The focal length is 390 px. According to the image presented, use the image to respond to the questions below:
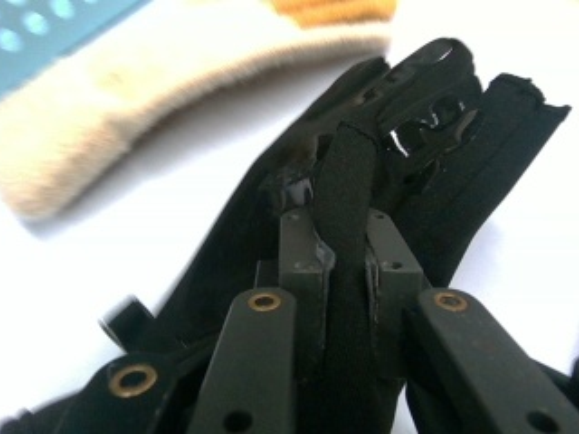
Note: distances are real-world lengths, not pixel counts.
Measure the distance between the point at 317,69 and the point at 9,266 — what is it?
15.5 cm

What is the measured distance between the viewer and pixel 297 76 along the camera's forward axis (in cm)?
18.7

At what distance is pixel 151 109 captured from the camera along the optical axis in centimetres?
14.5

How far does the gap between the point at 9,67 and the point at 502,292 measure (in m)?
0.239

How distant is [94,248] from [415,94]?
0.422 feet

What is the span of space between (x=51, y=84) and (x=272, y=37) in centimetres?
9.8

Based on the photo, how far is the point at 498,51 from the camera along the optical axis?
7.22 inches

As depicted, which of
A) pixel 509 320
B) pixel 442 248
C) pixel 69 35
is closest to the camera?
pixel 442 248

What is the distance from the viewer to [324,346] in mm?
74

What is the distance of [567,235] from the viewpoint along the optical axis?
0.455ft

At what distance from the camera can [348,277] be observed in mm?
80

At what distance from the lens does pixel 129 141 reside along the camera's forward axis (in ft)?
0.502

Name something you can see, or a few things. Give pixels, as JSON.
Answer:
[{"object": "black glove", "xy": [449, 170]}]

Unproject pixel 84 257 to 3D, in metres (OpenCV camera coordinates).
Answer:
(-0.079, 0.016, 0.153)

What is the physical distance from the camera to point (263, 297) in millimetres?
71

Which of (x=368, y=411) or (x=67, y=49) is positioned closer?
(x=368, y=411)

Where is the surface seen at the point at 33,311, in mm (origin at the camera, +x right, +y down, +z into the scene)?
(-94, 35, 145)

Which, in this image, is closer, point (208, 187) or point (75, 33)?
point (208, 187)
